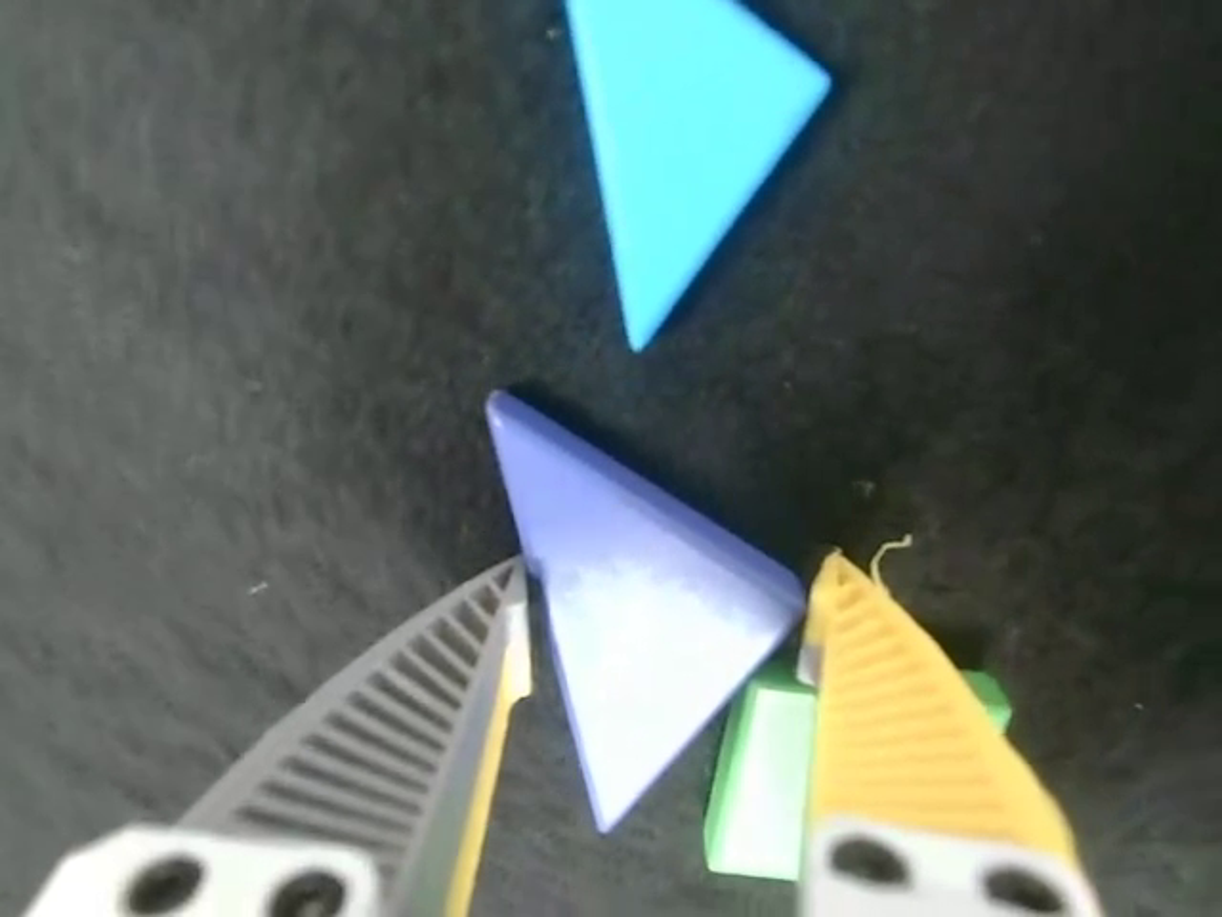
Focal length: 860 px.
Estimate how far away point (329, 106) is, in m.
0.096
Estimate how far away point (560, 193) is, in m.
0.099
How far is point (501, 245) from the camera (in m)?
0.102
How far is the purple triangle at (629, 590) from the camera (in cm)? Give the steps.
Physical size: about 2.9 cm
Edge pixels: (546, 613), (764, 554)
Size in pixels = sqrt((764 - 546)^2 + (613 - 554)^2) = 226 px
Distance from the camera = focal length * physical size / size in pixels = 860 * 2.9 / 226 = 11.0 cm
